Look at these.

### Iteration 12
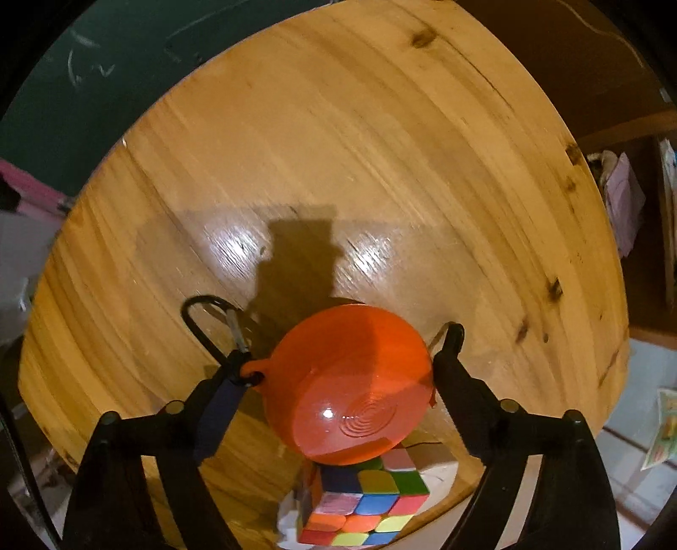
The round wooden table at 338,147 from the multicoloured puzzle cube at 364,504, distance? 0.173 meters

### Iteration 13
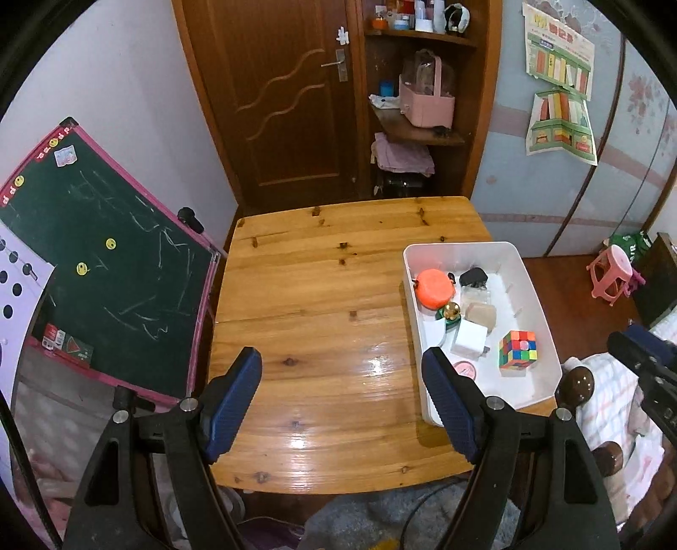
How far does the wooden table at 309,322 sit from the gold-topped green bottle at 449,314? 0.256 meters

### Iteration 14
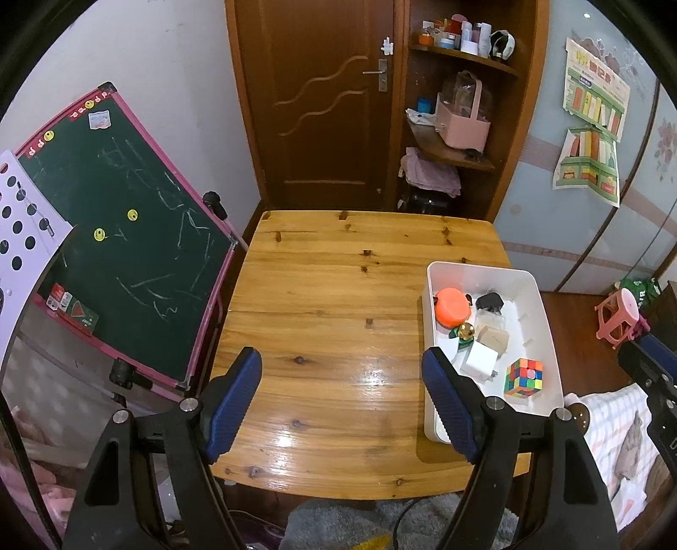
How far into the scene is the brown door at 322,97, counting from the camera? 1.136 meters
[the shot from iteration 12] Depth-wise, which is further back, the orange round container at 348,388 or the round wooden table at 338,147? the round wooden table
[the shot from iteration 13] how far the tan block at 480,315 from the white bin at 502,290 0.117 meters
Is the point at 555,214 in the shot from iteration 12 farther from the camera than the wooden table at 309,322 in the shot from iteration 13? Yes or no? no
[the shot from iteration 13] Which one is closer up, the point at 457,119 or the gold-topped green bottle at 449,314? the gold-topped green bottle at 449,314
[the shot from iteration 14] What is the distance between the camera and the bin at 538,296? 0.400 meters
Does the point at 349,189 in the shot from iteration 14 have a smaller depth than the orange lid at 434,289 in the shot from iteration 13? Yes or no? no
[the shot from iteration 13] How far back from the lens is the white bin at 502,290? 0.474 meters
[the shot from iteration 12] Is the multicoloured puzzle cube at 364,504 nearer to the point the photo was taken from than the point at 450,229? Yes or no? yes
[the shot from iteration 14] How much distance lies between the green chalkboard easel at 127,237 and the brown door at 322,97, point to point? 1.195 meters
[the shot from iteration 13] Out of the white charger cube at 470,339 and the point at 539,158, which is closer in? the white charger cube at 470,339
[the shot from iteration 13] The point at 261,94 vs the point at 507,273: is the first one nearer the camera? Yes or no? no
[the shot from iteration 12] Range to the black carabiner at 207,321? 0.122 meters
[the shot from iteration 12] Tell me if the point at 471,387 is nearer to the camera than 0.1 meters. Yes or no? yes
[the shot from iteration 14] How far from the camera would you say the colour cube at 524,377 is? 0.339 meters
